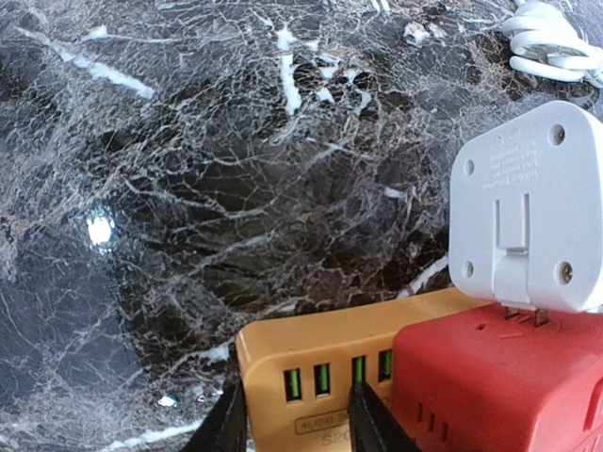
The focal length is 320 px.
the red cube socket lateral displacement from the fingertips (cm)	3.9 to the right
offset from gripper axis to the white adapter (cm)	6.3 to the right, then 6.8 up
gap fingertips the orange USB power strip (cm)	1.4
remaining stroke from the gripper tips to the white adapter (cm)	1.0
